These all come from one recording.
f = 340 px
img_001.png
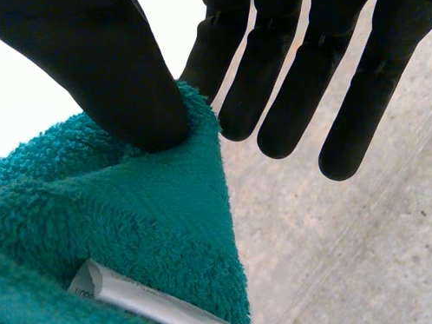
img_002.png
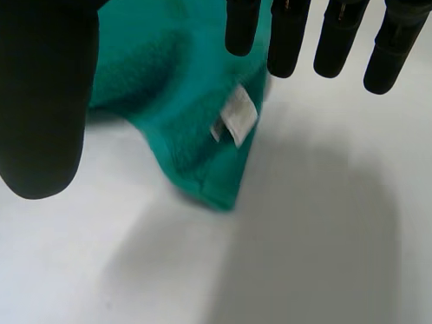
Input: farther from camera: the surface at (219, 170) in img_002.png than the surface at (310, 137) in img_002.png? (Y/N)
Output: N
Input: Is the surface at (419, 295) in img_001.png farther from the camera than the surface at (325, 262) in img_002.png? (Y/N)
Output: Y
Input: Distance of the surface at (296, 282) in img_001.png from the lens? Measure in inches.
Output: 27 in
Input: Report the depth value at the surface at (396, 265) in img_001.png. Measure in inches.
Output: 23 in
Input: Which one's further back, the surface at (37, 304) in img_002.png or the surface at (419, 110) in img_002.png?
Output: The surface at (419, 110) in img_002.png
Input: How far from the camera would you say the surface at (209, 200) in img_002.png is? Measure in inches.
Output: 7 in
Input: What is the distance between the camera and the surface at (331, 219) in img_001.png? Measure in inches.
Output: 26 in
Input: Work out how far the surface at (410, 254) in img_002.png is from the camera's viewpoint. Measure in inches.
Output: 6 in
